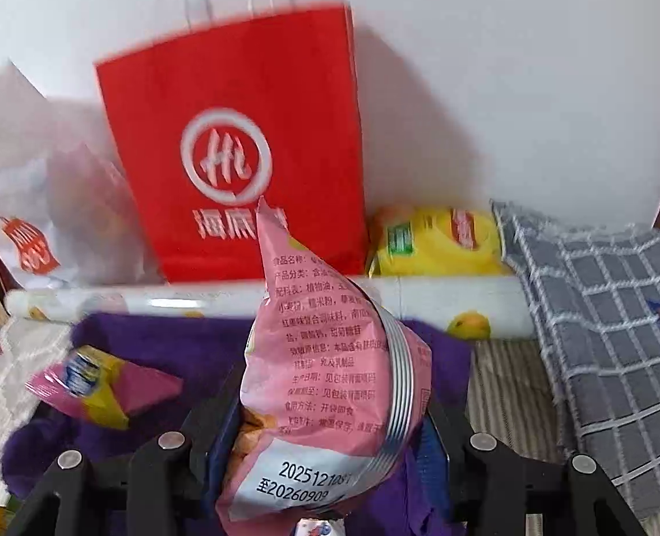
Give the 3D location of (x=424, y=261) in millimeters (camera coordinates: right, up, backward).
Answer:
(90, 6, -330)

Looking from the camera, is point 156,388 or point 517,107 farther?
point 517,107

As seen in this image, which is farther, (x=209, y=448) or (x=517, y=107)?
(x=517, y=107)

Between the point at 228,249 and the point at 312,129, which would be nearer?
the point at 312,129

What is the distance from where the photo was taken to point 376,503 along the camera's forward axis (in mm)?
185

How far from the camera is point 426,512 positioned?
0.503 feet

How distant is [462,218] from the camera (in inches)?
14.72

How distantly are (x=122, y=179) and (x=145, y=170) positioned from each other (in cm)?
10.5

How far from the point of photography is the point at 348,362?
0.286 feet

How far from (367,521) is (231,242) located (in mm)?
266

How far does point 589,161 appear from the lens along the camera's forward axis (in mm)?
339

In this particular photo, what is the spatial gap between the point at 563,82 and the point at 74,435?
1.972ft

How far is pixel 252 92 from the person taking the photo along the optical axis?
9.53 inches

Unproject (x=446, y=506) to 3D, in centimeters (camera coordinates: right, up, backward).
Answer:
(2.6, -5.2, -6.2)

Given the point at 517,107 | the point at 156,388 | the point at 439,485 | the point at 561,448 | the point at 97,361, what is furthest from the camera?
the point at 517,107

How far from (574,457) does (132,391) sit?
0.27m

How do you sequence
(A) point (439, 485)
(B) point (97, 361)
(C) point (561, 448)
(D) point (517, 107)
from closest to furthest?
1. (A) point (439, 485)
2. (C) point (561, 448)
3. (B) point (97, 361)
4. (D) point (517, 107)

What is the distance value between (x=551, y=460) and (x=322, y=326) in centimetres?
23.4

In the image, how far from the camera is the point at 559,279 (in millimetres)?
245

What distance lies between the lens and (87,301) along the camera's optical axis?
321mm

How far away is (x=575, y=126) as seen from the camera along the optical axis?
0.32m

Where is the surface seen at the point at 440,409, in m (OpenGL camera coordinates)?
(0.031, -0.039, -0.089)

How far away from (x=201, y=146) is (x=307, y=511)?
27.9 centimetres
